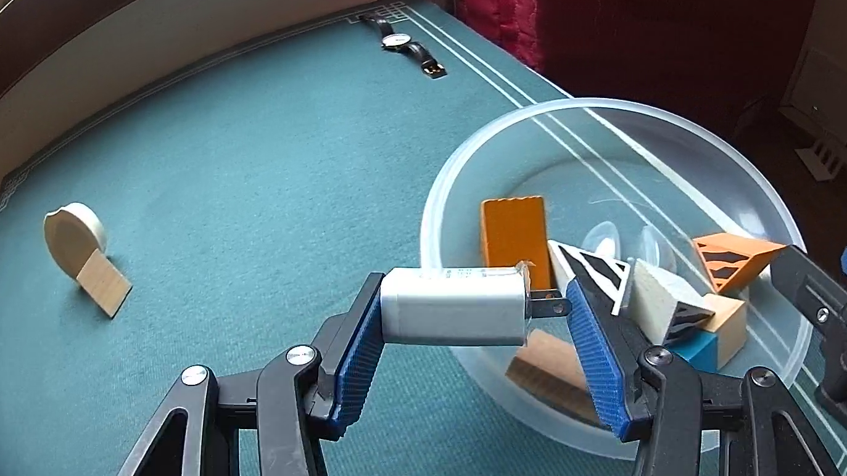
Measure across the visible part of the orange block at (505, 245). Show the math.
Real size ~ 3.0 cm
Endpoints: (481, 248), (546, 241)
Apparent size = sqrt((546 - 481)**2 + (248 - 241)**2) = 65 px
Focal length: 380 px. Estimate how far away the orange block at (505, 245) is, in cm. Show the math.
Distance from the camera = focal length * real size / apparent size = 380 * 3.0 / 65 = 17.5 cm
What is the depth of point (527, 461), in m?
0.131
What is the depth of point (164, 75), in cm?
37.2
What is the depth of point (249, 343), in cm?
16.2
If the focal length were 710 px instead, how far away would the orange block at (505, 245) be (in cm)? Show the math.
Distance from the camera = focal length * real size / apparent size = 710 * 3.0 / 65 = 32.8 cm
